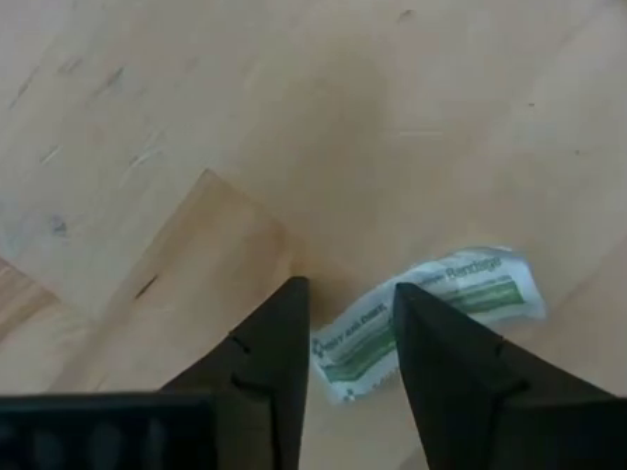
Operator: Is the green-printed packet located at 464,291 left or right of the gripper, and by how much? Roughly is fine.
Robot: 3 cm to the right
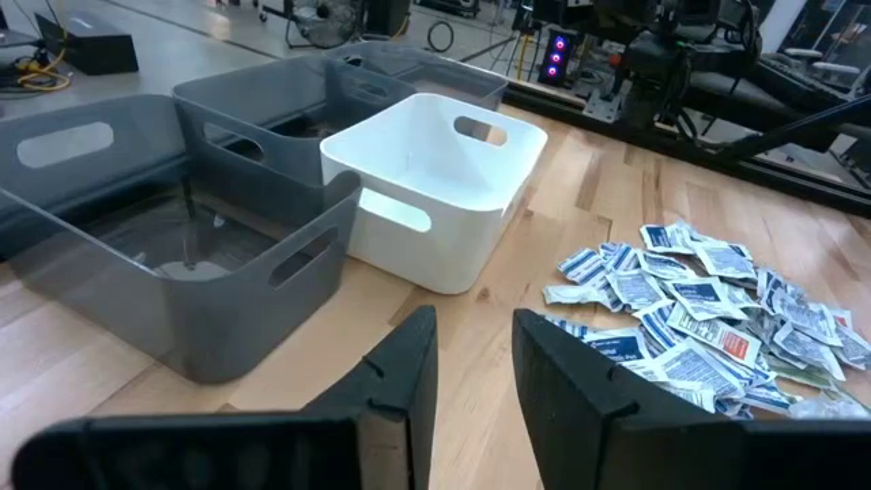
Operator: Is the packets located at 701,316 left or right of the gripper, and by how much? Roughly is fine.
Robot: 20 cm to the right
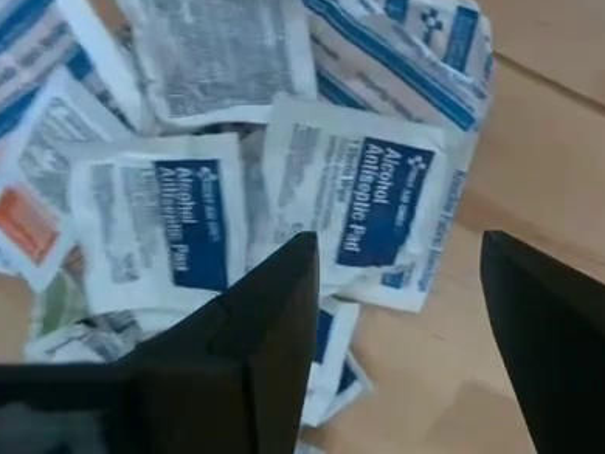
Operator: Is the blue-printed packet located at 365,206 left or right of the gripper, and by how much? Roughly is fine.
Robot: 1 cm to the left
